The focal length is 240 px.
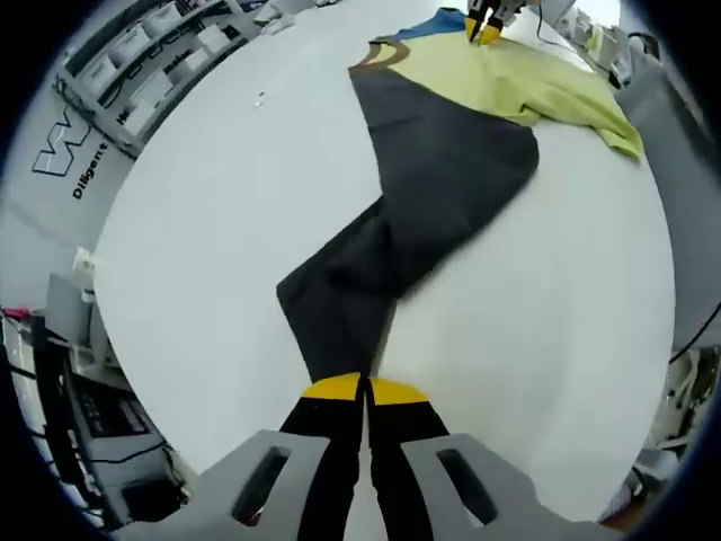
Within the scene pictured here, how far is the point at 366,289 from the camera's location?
0.14 metres

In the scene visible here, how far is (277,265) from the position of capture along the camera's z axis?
0.574ft

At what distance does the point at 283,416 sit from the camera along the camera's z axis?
5.54 inches

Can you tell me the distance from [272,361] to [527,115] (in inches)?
12.50

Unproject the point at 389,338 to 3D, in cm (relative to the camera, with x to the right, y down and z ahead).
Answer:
(1.5, 4.2, 14.2)

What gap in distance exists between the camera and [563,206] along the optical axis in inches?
5.42

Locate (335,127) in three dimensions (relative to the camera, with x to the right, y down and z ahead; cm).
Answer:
(-3.0, -14.2, 20.8)

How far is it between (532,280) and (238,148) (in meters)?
0.33

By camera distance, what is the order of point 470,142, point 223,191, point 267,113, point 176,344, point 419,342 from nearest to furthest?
point 419,342
point 470,142
point 176,344
point 223,191
point 267,113

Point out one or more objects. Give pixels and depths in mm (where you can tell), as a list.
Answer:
- white table [203,225]: 213 mm
- brown collar [383,51]
- dark sleeve [372,276]: 144 mm
- shirt [530,85]

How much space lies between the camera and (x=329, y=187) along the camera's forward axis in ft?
0.61

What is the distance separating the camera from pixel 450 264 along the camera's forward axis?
14.7cm

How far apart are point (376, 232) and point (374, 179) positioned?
54 millimetres

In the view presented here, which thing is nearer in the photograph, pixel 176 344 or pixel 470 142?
pixel 470 142

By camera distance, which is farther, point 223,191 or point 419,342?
point 223,191

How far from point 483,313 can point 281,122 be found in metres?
0.29

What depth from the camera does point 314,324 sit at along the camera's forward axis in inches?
5.56

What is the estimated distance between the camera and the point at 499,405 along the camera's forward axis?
4.51 inches
